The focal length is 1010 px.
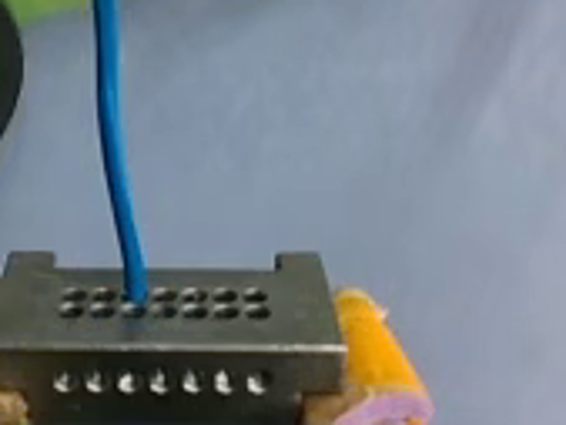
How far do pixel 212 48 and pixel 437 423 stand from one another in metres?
0.365

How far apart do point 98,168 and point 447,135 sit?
0.241 m

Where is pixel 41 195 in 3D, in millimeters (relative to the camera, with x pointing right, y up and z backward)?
(-175, 12, -718)

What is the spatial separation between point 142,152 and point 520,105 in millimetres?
256

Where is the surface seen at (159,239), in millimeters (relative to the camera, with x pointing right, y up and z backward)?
(-91, -20, -738)

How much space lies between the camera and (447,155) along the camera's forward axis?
709 mm

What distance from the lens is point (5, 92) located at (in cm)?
59.5

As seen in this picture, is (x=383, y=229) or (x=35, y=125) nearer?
(x=35, y=125)

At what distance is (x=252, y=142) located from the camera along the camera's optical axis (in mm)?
700

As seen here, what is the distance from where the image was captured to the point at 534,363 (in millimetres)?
804

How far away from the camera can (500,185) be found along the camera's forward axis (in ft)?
2.374

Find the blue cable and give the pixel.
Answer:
(108,45)

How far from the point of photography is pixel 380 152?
0.707 meters

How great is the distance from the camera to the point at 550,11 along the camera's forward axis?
65.8 centimetres

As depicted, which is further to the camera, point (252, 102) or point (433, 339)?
point (433, 339)

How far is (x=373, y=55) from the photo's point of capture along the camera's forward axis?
669 millimetres

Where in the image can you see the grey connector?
(159, 322)

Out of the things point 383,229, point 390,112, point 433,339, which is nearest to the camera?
point 390,112

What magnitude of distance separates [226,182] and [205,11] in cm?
12.8
